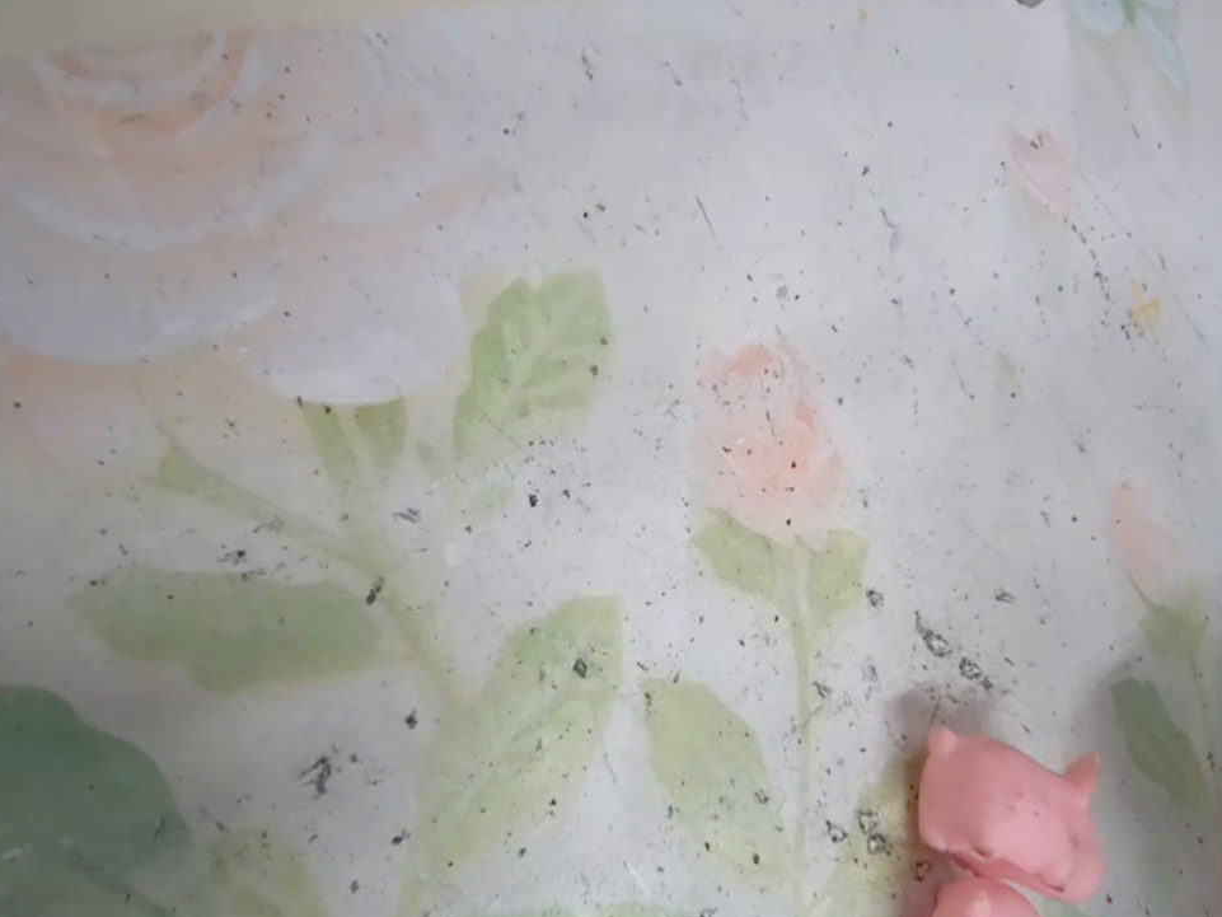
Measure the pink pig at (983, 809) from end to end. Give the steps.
Physical size ≈ 4.0 cm
Opposite edges: (919, 797), (1095, 831)
Size in the image = √((1095 - 919)² + (831 - 797)²) = 179 px
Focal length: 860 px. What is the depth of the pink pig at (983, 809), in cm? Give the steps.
Distance = focal length · physical size / size in the image = 860 · 4.0 / 179 = 19.2 cm
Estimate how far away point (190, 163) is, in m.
0.157
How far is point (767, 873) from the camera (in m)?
0.188
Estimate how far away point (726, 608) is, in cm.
19.7
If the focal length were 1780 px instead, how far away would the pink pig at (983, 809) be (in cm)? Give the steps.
Distance = focal length · physical size / size in the image = 1780 · 4.0 / 179 = 39.8 cm
